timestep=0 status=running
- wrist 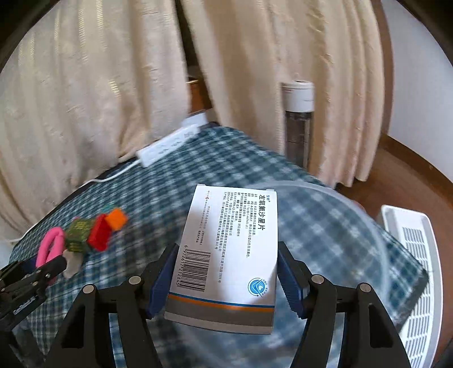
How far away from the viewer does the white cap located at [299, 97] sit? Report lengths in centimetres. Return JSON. {"value_cm": 43.8}
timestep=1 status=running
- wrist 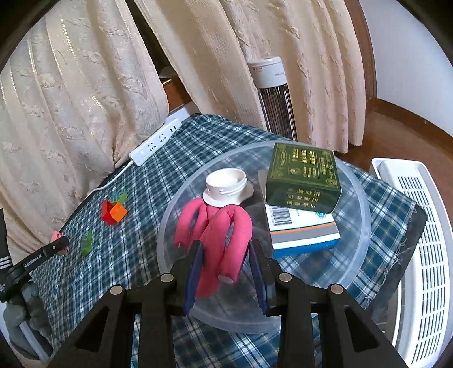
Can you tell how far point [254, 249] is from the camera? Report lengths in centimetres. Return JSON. {"value_cm": 10.1}
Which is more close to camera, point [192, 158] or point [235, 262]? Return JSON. {"value": "point [235, 262]"}
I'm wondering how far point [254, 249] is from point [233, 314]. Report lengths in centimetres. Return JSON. {"value_cm": 8.1}
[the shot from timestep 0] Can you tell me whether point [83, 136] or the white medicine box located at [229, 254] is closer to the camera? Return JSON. {"value": "white medicine box located at [229, 254]"}
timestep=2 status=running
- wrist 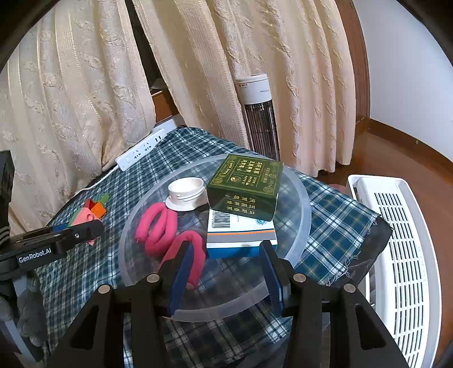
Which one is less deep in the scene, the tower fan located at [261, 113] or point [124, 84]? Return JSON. {"value": "point [124, 84]"}
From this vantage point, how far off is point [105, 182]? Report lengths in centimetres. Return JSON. {"value_cm": 45.8}
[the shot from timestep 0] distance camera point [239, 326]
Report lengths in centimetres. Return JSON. {"value_cm": 7.8}
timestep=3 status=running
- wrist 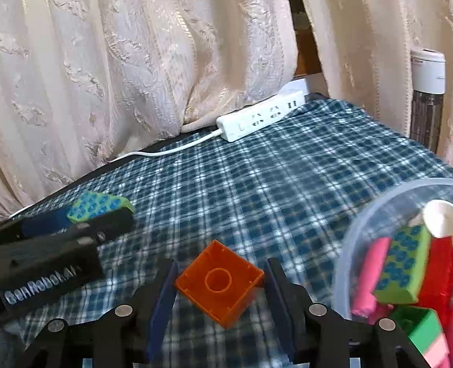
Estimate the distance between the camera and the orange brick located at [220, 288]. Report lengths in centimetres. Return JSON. {"value_cm": 10.8}
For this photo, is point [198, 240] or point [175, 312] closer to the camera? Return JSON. {"value": "point [175, 312]"}
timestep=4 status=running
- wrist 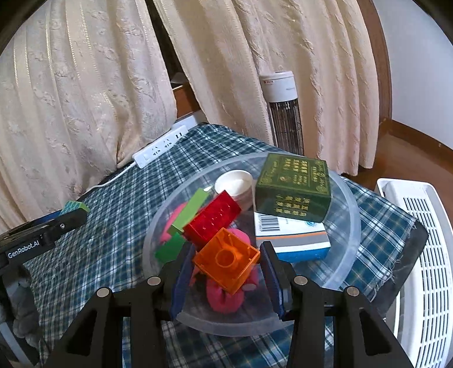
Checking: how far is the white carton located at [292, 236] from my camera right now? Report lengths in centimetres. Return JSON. {"value_cm": 14.0}
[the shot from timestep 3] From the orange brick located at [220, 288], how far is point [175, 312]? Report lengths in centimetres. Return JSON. {"value_cm": 10.6}
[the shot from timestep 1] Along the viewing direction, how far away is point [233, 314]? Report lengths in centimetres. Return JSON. {"value_cm": 13.3}
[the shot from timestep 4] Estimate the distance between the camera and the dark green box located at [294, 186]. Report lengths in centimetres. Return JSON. {"value_cm": 14.3}
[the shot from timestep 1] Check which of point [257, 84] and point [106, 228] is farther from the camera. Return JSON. {"value": "point [257, 84]"}
